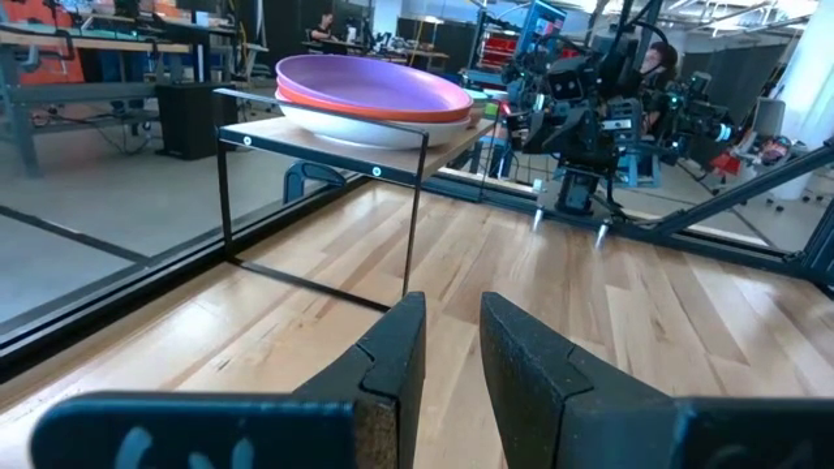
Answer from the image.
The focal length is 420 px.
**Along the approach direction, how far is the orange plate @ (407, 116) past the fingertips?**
11.0 in.

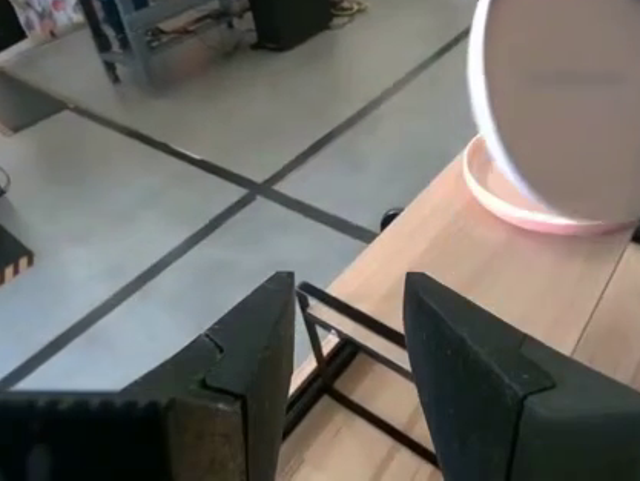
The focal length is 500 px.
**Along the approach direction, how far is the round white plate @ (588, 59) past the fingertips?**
9.4 in.

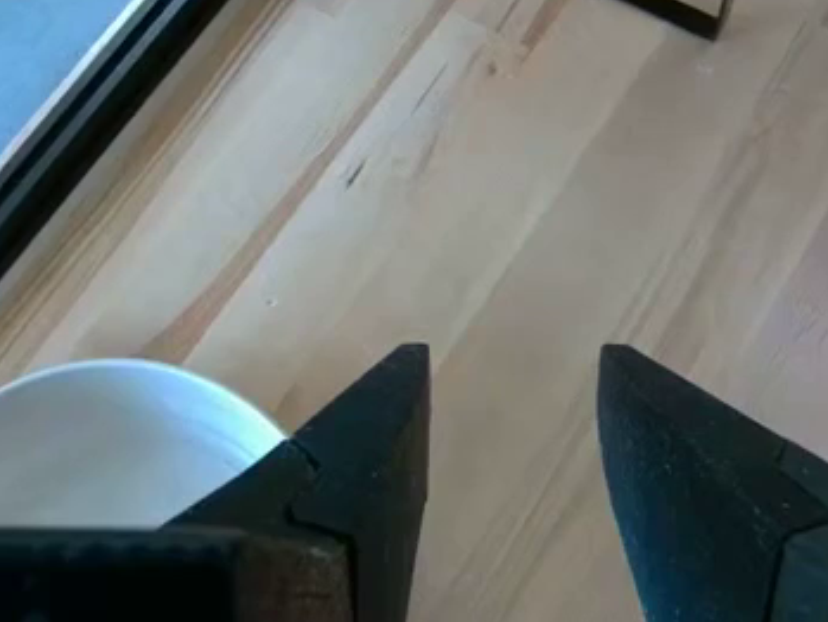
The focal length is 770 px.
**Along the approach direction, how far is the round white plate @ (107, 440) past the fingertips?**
6.3 in.

